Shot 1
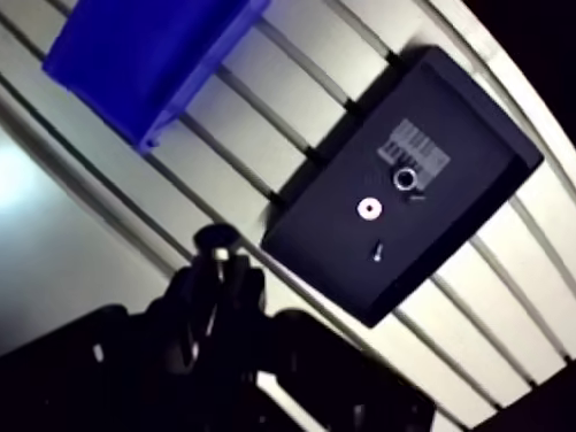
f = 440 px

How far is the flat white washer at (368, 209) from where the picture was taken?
36.5 centimetres
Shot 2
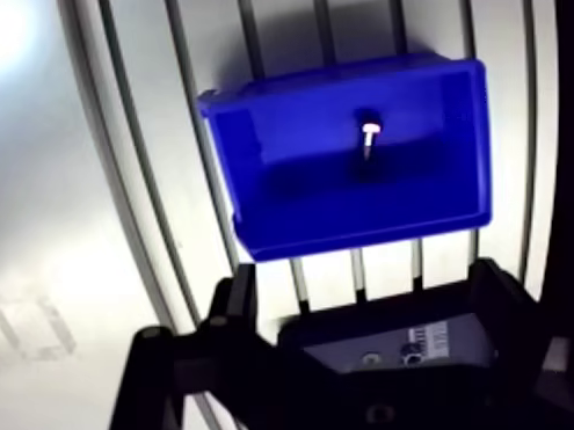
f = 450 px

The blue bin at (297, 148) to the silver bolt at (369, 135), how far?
5.2 centimetres
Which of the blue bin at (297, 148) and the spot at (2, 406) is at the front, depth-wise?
the blue bin at (297, 148)
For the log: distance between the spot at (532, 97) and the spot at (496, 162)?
6.0 centimetres
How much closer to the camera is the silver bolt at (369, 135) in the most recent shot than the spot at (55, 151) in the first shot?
8.3 centimetres
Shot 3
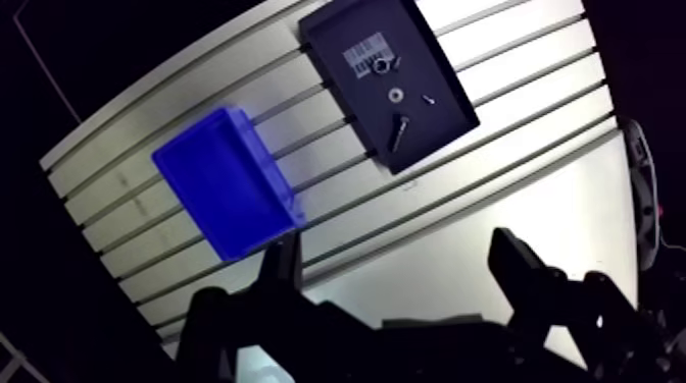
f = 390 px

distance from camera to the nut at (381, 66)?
43.5 centimetres
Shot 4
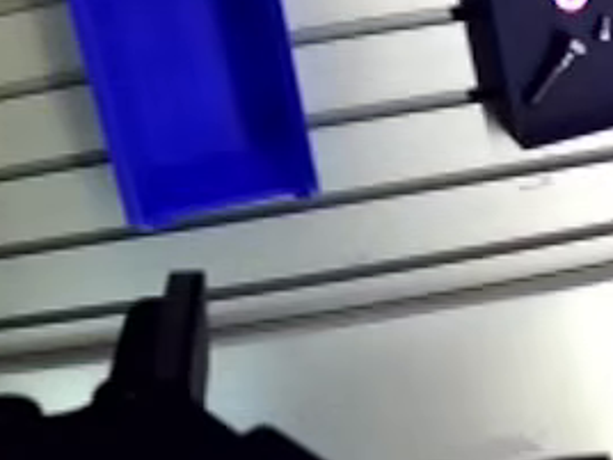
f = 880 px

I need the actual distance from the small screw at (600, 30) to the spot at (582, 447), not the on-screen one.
29.4 centimetres
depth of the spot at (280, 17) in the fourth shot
41.6 centimetres
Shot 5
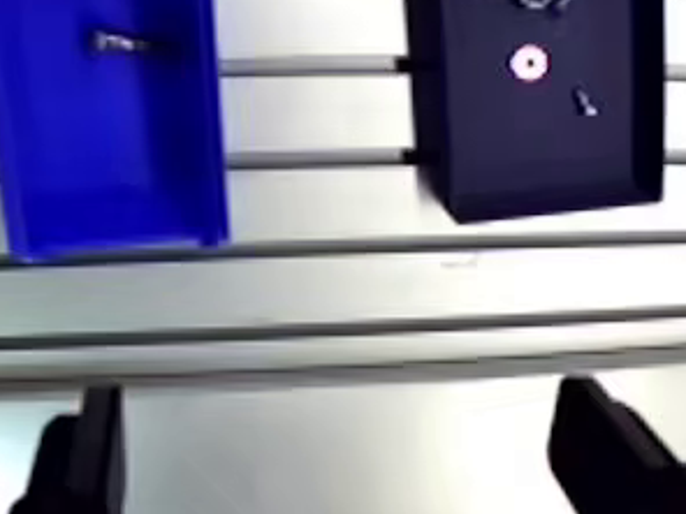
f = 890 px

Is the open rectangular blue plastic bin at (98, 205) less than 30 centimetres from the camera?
no
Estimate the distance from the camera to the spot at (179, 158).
45.3 centimetres
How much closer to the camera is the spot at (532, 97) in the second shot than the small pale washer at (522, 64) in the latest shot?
16.4 centimetres
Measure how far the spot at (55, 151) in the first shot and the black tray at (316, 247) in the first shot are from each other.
26.6 centimetres
